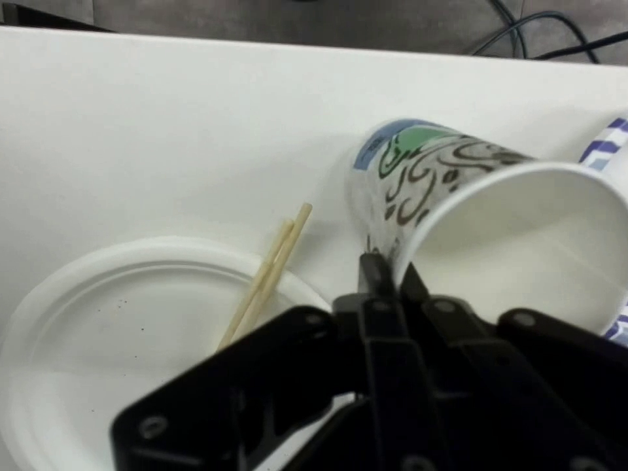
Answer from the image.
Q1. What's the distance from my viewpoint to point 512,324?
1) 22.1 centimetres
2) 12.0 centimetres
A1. 2)

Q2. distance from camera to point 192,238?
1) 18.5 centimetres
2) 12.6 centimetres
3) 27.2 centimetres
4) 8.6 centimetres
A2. 3)

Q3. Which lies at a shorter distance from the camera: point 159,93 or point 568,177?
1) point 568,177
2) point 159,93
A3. 1)

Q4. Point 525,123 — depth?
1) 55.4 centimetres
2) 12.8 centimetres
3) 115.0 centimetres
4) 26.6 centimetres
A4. 4)

